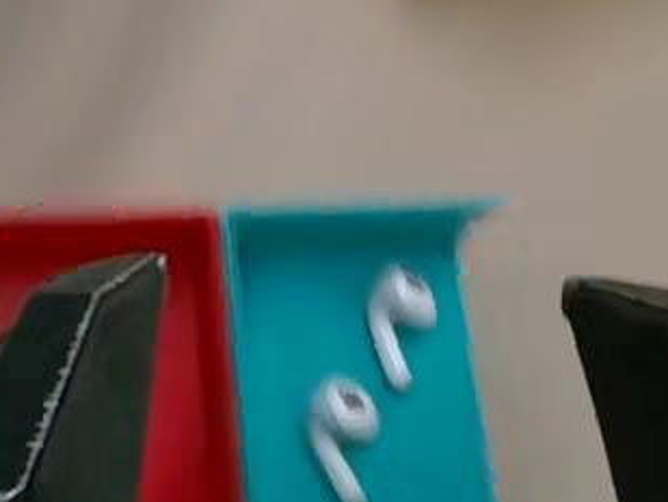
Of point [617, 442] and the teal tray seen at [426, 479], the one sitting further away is the teal tray seen at [426, 479].
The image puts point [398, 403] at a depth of 21.5 cm.
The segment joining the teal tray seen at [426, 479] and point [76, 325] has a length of 15.5 cm.
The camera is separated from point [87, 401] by 7.1 cm.
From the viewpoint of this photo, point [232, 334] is 18.0 cm away.
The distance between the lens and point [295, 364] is 21.0 cm.
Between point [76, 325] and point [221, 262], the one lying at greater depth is point [221, 262].
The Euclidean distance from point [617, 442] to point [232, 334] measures 10.1 cm.
